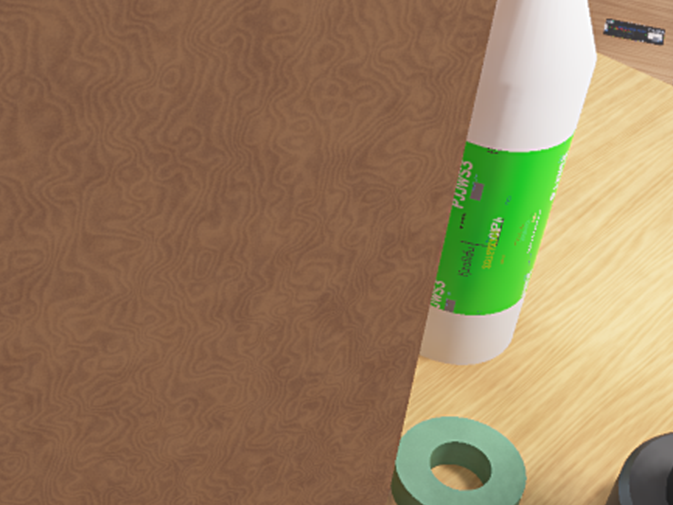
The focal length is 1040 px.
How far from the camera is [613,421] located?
1.952ft

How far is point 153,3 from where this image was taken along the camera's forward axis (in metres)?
0.266

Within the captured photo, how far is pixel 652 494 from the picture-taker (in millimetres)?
512

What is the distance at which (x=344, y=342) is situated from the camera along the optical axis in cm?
39.1

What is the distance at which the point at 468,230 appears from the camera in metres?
0.556

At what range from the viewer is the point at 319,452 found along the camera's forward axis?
429mm

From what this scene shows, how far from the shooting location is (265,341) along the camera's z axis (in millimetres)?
368

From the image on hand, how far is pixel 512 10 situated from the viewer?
493mm
